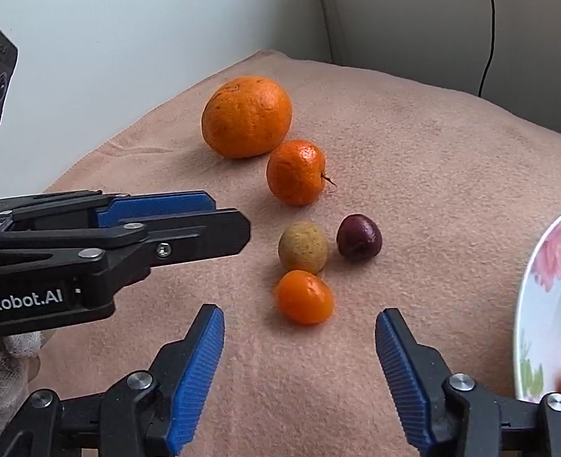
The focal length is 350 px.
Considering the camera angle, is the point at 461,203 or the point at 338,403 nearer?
the point at 338,403

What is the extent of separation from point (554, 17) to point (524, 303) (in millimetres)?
340

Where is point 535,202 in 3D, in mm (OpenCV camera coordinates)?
(159, -16, 174)

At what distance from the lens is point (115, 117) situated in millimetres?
334

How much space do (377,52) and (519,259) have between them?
0.406m

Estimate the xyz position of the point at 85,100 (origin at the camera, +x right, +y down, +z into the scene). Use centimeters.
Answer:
(-20.3, -13.1, 30.0)

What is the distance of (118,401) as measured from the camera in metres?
0.066

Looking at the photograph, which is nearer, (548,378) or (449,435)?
(449,435)

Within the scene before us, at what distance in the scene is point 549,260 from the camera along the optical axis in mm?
121

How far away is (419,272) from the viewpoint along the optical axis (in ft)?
0.551

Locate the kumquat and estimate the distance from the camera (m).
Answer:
(305,297), 0.156 m

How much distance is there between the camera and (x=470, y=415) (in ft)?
0.193

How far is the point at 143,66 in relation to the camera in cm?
32.9

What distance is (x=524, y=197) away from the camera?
0.179 m

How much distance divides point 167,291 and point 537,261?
0.196 m

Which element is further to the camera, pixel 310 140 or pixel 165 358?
pixel 310 140

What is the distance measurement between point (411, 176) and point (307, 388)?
0.476ft

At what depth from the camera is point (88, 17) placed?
25.7 centimetres
